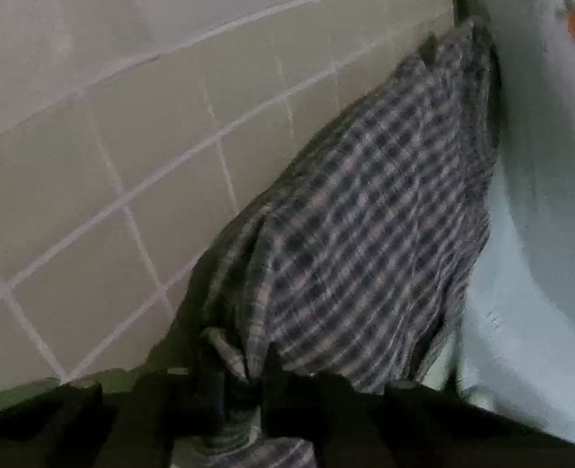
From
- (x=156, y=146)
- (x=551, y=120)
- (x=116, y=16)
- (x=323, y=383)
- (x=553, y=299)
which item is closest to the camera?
(x=323, y=383)

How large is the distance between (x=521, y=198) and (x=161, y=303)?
1.558 feet

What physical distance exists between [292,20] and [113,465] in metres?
0.199

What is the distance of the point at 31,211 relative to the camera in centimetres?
11.2

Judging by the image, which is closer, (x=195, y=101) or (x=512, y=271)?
(x=195, y=101)

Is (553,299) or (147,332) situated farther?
(553,299)

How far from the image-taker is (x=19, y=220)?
4.30 inches

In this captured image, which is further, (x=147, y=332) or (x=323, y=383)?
(x=147, y=332)

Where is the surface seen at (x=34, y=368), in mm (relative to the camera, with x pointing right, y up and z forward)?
(-78, -42, 117)

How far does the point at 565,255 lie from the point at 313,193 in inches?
18.00

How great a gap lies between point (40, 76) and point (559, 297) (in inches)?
24.46

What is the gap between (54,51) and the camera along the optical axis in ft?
0.355

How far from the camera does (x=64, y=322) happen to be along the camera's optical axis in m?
0.126

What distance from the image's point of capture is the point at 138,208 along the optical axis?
145 millimetres

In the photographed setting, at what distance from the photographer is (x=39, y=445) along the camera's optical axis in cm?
6.2

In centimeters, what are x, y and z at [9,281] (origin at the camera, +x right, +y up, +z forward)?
(-7.9, -1.3, 10.9)

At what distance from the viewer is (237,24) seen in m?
0.168

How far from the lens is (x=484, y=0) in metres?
0.367

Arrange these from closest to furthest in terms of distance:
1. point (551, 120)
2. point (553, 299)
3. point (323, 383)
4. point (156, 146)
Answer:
point (323, 383), point (156, 146), point (551, 120), point (553, 299)

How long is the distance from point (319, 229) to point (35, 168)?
0.353 feet

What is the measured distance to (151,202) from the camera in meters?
0.149

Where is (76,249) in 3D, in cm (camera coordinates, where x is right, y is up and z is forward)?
(-6.5, -0.4, 12.7)

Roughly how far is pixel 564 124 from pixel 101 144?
446 mm
